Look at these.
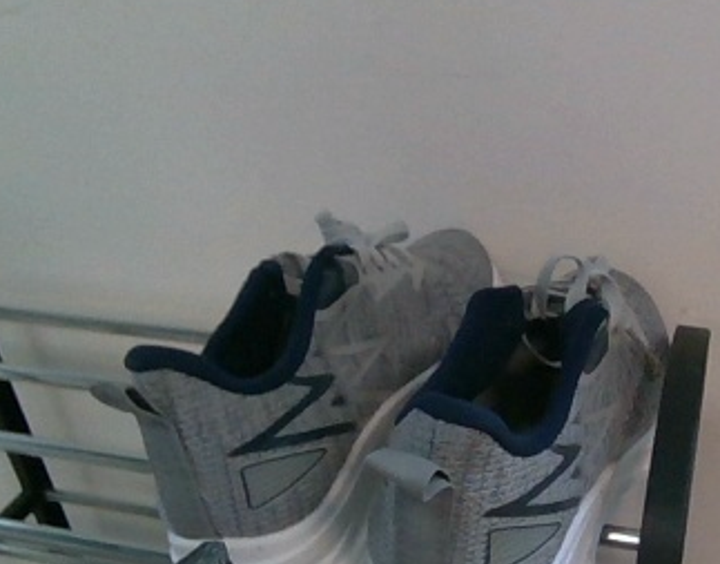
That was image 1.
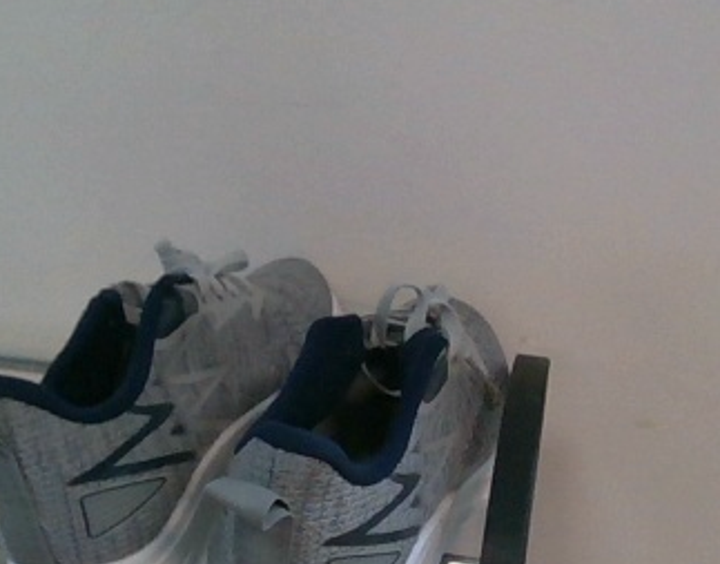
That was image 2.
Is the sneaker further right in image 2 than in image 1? No
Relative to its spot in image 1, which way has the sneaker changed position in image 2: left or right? Left
